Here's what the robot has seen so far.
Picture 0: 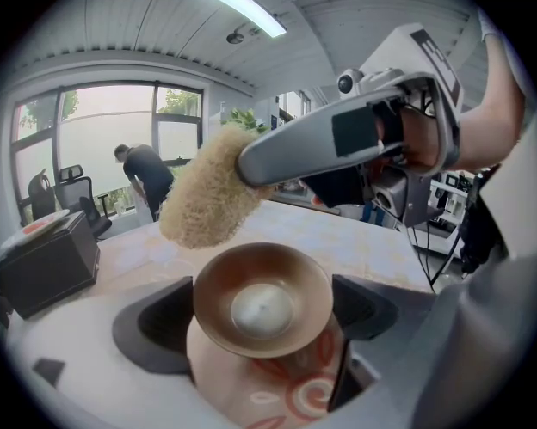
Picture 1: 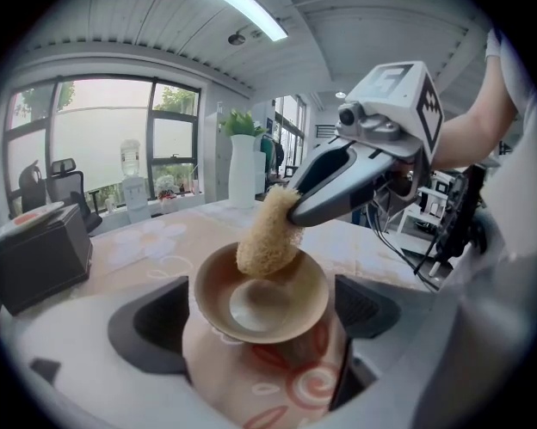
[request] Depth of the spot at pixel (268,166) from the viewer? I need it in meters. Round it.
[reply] 3.3 meters
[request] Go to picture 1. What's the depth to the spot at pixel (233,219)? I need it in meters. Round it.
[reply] 0.3 meters
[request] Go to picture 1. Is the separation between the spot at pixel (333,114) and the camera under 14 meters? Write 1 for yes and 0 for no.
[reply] 1
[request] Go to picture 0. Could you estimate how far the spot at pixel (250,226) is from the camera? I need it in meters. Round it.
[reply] 0.3 meters
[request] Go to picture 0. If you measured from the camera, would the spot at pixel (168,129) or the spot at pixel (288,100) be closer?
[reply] The spot at pixel (168,129)
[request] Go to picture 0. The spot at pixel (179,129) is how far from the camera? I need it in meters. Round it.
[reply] 1.9 meters
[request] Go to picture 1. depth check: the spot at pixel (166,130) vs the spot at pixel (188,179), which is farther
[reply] The spot at pixel (188,179)
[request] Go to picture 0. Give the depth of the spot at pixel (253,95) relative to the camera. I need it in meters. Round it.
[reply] 2.5 meters
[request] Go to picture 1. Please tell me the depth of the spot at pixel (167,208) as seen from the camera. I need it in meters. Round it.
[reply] 1.7 meters
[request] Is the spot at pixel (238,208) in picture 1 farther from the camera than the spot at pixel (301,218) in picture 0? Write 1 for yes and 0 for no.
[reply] 1
